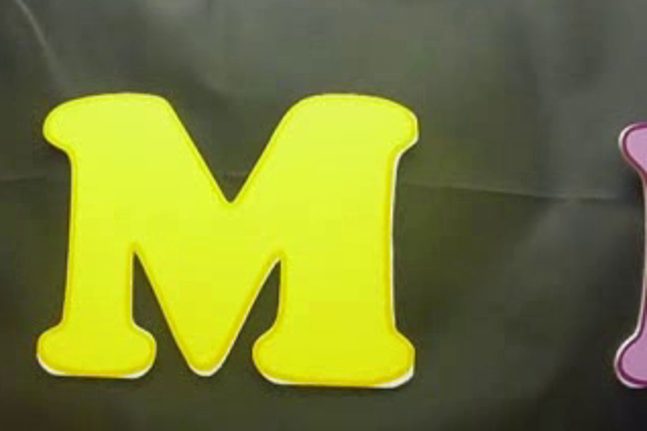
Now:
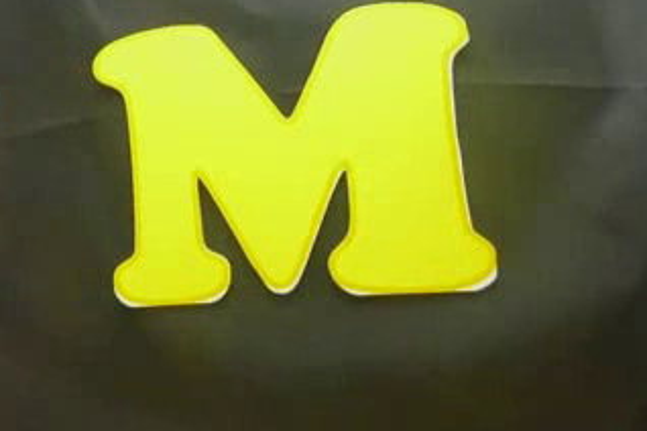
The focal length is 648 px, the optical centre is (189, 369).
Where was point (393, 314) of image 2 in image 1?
[309, 403]
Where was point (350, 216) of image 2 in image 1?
[279, 306]
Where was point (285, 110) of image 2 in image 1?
[229, 194]
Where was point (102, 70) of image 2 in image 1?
[53, 129]
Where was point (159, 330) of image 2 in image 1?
[77, 398]
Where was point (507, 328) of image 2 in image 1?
[416, 423]
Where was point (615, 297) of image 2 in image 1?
[523, 397]
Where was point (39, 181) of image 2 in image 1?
out of view
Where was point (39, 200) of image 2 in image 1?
out of view
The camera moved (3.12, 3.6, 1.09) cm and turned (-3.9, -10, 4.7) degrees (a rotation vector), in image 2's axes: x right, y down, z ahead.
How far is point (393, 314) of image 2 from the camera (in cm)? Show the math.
Same point in image 1: (309, 403)
Lens distortion: too large to triangulate
Depth by eye ≈ 55.6 cm
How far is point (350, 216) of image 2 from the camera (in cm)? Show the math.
Same point in image 1: (279, 306)
Lens distortion: too large to triangulate
Depth by eye ≈ 54.6 cm
